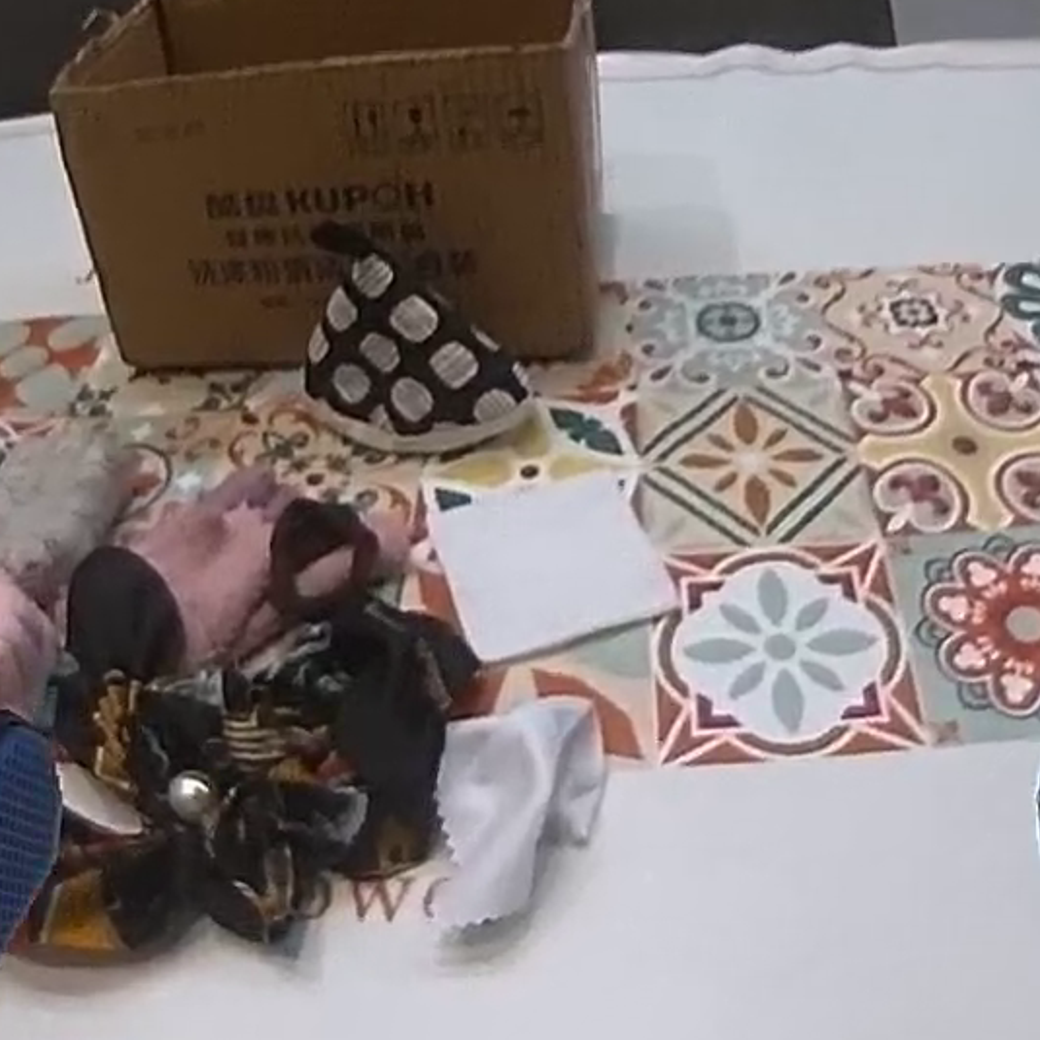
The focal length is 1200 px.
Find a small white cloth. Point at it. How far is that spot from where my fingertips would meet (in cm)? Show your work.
Where the fingertips would meet: pixel (558, 696), depth ≈ 12.9 cm
Small white cloth: pixel (525, 776), depth ≈ 33.9 cm
Forward = object depth - fingertip depth = 33.9 - 12.9 = 21.0 cm
Right of the fingertips ≈ -0.8 cm
Down from the fingertips ≈ 8.4 cm
Straight-line distance = √(forward² + right² + down²) = √(21.0² + (-0.8)² + 8.4²) = 22.6 cm
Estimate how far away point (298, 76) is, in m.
0.466
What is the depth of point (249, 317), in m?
0.539
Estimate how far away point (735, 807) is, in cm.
35.3
